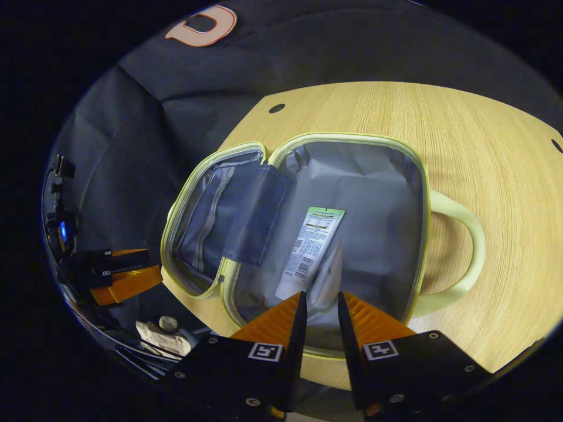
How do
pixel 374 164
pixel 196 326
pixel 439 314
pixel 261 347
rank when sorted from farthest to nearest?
pixel 196 326 > pixel 374 164 > pixel 439 314 > pixel 261 347

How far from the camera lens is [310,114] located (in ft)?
1.41

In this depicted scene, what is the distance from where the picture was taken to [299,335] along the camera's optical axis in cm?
8.5

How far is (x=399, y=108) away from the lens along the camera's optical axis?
30.7 cm

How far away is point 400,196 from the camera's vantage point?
218 millimetres

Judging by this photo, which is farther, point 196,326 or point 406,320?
point 196,326

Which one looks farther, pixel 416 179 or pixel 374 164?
pixel 374 164

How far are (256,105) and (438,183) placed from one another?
672 millimetres

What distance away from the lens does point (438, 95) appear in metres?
0.27

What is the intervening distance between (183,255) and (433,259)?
41.1 centimetres

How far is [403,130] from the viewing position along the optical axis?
27.9 cm

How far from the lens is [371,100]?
35.7 cm

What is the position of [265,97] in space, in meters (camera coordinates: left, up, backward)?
(0.088, 0.508, -0.630)

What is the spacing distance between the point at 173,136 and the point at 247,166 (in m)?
0.65

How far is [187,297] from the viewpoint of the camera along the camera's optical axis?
1.182 ft

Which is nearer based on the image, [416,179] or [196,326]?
[416,179]

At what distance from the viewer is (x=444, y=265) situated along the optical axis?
0.544 feet

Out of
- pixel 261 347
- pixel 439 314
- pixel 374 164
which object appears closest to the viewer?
pixel 261 347

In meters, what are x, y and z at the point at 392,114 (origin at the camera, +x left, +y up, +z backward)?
(-0.226, 0.242, -0.308)

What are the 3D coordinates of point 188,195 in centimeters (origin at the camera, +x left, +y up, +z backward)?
(19.3, 3.7, -35.7)

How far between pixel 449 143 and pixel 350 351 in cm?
37.9

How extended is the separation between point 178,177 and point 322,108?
851mm

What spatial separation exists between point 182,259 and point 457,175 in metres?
0.51
